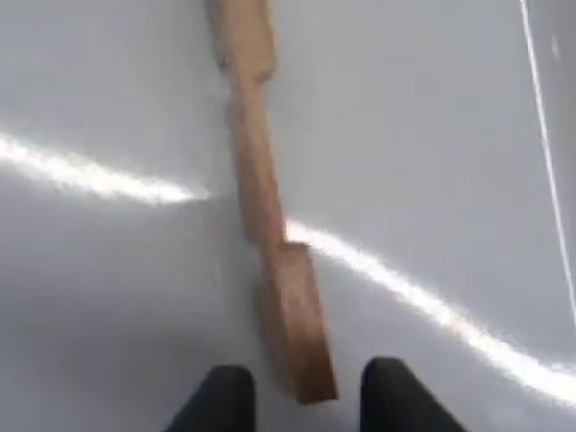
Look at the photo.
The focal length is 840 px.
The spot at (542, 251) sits 6.3 inches from the camera.
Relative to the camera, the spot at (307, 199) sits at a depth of 6.0 inches.
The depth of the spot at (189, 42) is 6.0 inches.
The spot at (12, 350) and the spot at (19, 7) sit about 2.4 inches from each other.
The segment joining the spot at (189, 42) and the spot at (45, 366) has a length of 2.5 inches.
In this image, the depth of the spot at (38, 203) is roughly 5.8 inches.
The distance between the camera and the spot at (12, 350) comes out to 5.8 inches.
